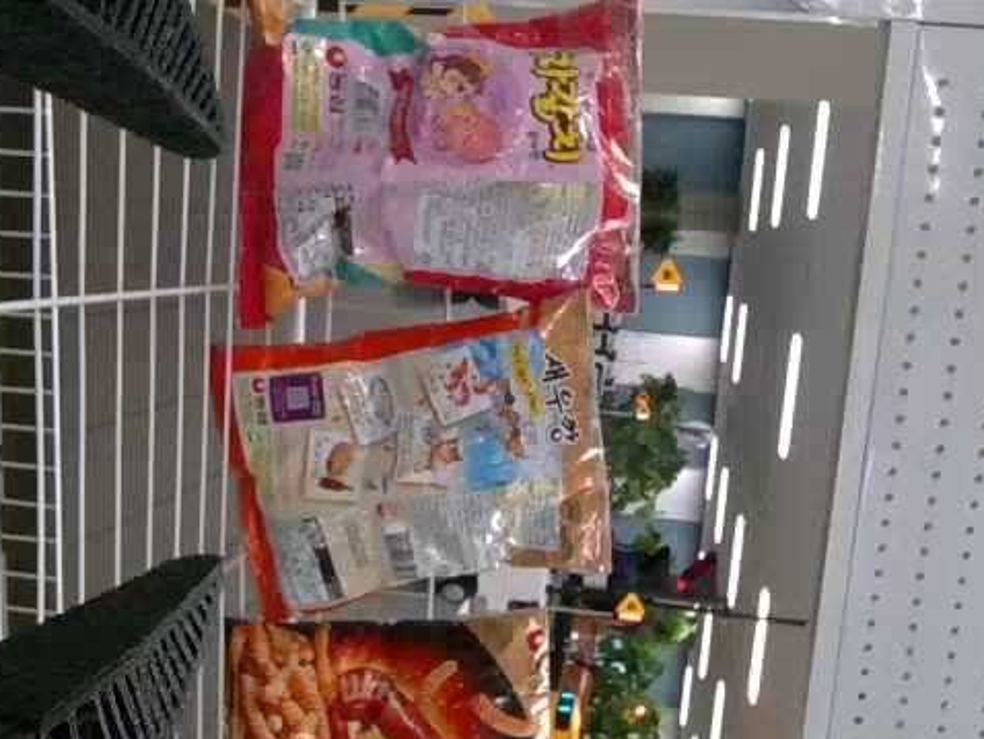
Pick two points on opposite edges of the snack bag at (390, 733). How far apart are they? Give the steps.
Physical size ≈ 18.8 cm
Edges: (229, 735), (550, 732)
Size in pixels = √((550 − 229)² + (735 − 732)²) = 321 px
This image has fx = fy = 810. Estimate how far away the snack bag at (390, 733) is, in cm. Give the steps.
Depth = focal length × physical size / size in pixels = 810 × 18.8 / 321 = 47.4 cm
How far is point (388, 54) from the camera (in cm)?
42.7
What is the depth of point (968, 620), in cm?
49.0
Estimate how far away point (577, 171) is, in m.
0.433
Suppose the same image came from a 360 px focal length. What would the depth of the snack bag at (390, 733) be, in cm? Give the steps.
Depth = focal length × physical size / size in pixels = 360 × 18.8 / 321 = 21.1 cm
